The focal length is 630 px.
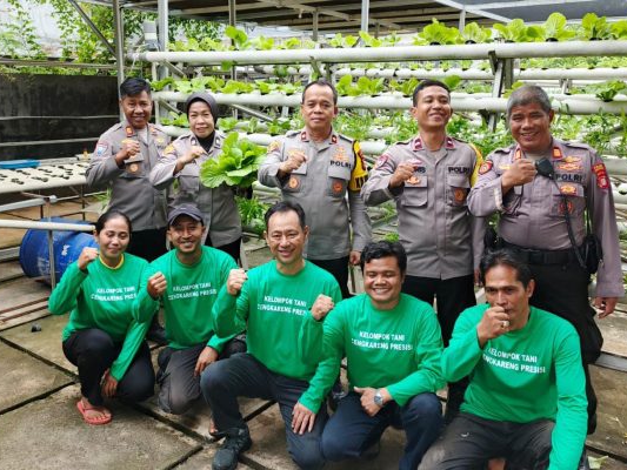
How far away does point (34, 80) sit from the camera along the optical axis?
28.5 feet

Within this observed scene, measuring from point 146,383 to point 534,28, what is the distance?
2.95 meters

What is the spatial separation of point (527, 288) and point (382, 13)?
746 cm

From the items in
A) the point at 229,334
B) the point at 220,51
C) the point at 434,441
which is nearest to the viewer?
the point at 434,441

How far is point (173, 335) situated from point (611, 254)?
7.56 feet

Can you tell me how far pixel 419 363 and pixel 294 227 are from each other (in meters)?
0.84

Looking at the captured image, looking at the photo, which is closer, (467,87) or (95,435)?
(95,435)

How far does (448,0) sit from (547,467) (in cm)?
721

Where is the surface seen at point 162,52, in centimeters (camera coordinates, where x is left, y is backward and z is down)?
(127, -527, -154)

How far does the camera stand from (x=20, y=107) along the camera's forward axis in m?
8.60

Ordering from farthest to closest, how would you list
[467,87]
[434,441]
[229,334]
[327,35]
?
[327,35] → [467,87] → [229,334] → [434,441]

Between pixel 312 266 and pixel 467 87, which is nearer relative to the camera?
pixel 312 266

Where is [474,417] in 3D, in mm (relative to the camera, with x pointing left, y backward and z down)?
(-693, -2720, 788)

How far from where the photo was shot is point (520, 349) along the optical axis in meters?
2.61

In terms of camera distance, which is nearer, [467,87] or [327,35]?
[467,87]

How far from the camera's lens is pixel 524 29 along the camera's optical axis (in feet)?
12.0

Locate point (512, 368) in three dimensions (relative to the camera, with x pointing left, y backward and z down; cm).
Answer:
(-83, -263, 55)

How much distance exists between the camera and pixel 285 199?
350 cm

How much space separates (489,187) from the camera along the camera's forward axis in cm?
284

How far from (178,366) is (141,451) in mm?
522

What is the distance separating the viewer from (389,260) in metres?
2.76

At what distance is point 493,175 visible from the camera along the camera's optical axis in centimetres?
293

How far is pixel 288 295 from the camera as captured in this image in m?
3.08
